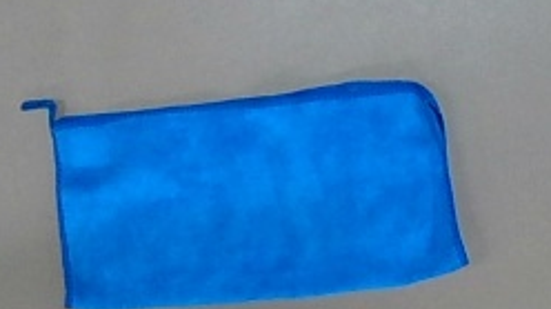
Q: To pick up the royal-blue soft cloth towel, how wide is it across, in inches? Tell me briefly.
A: 5.9 in
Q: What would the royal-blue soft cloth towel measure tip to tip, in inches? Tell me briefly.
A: I make the royal-blue soft cloth towel about 11.5 in.
